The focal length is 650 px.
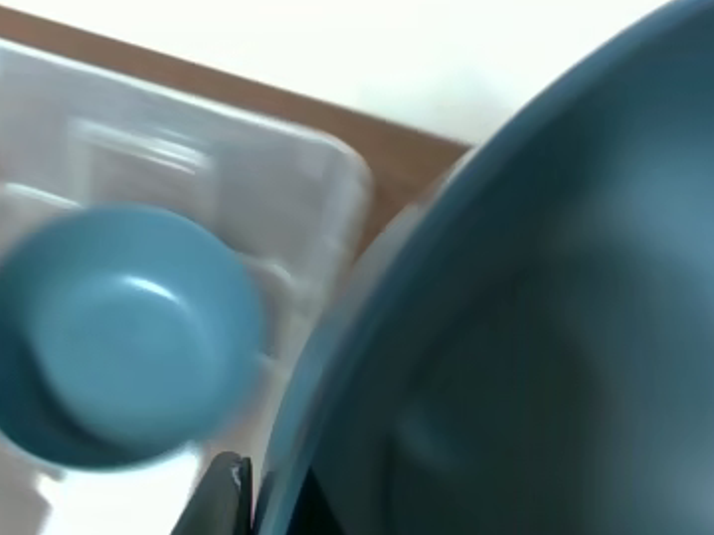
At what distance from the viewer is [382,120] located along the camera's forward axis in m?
0.582

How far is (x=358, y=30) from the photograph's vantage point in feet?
1.668

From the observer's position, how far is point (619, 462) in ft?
0.480

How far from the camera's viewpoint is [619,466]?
0.480 ft

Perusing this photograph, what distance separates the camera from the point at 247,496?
0.252 ft

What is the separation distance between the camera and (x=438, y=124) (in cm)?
57.4

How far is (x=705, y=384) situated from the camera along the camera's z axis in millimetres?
151

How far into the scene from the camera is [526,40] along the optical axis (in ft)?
1.605

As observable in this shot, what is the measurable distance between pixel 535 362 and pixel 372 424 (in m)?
0.037

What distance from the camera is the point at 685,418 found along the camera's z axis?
151 mm

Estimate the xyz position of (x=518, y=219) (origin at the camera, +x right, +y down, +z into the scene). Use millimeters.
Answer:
(29, -9, 124)

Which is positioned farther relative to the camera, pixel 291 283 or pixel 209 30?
pixel 209 30

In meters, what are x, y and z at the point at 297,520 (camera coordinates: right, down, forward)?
(-0.007, 0.028, 0.070)

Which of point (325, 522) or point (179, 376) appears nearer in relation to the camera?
point (325, 522)

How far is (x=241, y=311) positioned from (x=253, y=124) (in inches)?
4.46

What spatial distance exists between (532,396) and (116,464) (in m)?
0.303

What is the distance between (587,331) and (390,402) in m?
0.045

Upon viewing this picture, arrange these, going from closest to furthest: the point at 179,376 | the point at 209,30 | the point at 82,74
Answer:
the point at 82,74, the point at 179,376, the point at 209,30

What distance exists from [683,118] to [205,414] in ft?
1.094

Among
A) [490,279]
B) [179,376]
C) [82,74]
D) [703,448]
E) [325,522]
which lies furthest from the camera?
[179,376]

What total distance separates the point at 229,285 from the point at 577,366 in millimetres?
287

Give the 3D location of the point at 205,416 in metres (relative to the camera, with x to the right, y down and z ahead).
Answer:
(-0.095, 0.093, 0.393)

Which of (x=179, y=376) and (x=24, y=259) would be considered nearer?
(x=24, y=259)
